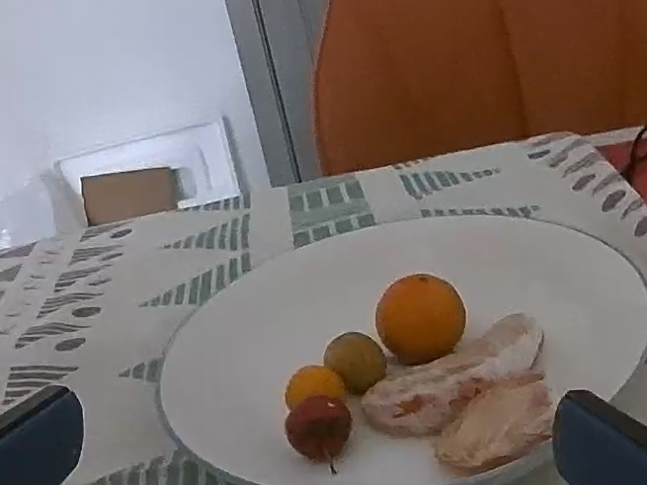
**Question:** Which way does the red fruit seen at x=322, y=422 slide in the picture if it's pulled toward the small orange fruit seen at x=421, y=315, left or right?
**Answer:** right

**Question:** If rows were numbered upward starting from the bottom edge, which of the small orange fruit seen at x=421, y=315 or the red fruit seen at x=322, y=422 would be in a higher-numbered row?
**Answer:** the small orange fruit

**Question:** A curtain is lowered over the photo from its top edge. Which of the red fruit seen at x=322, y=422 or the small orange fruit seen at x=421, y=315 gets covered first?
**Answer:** the small orange fruit

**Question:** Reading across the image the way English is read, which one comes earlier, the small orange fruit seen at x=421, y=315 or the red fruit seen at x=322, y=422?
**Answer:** the red fruit

